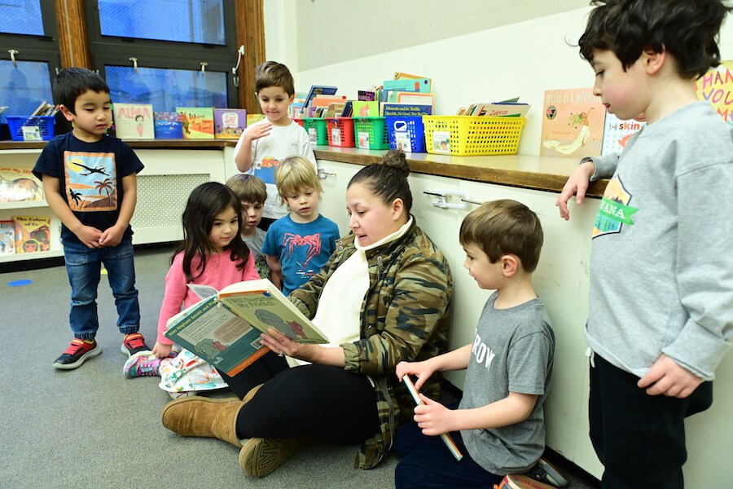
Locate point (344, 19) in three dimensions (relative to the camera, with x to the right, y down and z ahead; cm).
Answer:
(-13, -135, 301)

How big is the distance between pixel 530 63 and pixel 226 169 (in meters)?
2.30

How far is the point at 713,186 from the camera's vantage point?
0.68m

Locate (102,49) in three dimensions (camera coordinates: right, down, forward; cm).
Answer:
(-186, -138, 352)

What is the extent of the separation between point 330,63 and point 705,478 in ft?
9.67

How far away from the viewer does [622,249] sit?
2.61 ft

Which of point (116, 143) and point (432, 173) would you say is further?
point (116, 143)

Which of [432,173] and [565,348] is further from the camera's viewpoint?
[432,173]

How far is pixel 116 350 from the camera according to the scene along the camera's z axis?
6.70ft

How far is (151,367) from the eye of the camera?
1.82 m

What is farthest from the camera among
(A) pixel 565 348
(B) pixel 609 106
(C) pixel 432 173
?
(C) pixel 432 173

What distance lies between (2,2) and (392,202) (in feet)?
10.9

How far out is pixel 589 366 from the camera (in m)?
1.08

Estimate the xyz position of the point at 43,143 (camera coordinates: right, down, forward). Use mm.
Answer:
(-1885, -592, 2916)

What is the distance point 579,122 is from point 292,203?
40.2 inches

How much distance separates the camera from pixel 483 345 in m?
1.14

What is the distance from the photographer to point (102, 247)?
1.90 metres

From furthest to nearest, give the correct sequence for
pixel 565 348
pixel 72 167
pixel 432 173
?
pixel 72 167 > pixel 432 173 > pixel 565 348

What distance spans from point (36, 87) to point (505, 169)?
3.44 meters

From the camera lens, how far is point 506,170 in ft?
4.08

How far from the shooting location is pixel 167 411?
1.43 meters

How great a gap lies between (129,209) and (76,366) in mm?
622

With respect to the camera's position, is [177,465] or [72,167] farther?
[72,167]
